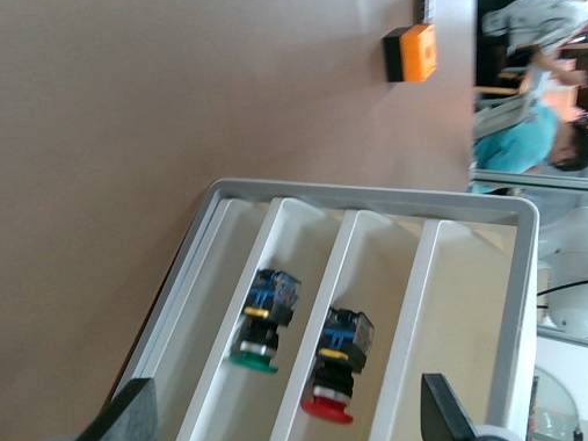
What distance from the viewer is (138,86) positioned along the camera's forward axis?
1.181 feet

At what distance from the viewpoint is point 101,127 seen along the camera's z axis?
338mm

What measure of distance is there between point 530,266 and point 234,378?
0.227 meters

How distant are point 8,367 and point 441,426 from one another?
295 mm

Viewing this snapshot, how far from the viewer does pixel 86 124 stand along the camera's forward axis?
1.076ft

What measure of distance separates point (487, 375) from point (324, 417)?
0.376ft

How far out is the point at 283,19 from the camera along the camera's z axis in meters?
0.507

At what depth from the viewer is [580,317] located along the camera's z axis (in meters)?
0.753

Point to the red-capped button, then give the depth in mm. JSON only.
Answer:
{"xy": [329, 378], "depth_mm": 322}

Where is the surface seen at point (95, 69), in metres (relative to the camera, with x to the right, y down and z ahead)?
(-0.142, -0.109, 0.328)

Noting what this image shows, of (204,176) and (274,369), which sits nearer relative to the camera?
(274,369)

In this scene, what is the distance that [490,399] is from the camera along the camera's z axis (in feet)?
0.828

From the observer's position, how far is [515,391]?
0.824 feet

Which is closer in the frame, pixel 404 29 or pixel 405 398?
pixel 405 398

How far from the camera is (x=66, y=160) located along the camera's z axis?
319mm

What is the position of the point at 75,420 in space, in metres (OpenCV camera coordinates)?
(-0.165, 0.152, 0.349)

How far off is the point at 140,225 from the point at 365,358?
8.29 inches

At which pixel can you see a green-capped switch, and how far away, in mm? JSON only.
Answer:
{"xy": [260, 333], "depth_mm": 348}

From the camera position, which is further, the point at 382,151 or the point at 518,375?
the point at 382,151
